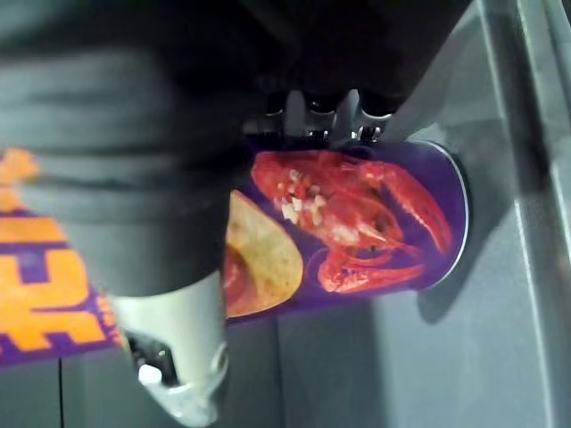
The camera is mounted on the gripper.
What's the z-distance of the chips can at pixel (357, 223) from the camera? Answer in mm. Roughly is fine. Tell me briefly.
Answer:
About 107 mm from the camera.
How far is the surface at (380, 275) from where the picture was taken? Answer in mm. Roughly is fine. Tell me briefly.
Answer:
Its depth is about 115 mm.
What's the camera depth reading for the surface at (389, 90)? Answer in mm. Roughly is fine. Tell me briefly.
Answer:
Maybe 85 mm.
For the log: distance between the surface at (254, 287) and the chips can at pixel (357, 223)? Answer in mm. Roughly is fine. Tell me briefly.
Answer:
I get 47 mm.
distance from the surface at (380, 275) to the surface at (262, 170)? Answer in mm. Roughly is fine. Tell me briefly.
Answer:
Roughly 67 mm.
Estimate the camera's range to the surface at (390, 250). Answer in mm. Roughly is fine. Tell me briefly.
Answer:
That's 114 mm.
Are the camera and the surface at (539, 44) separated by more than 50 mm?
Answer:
Yes
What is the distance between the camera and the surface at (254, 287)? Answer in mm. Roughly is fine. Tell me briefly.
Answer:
Looks like 98 mm.
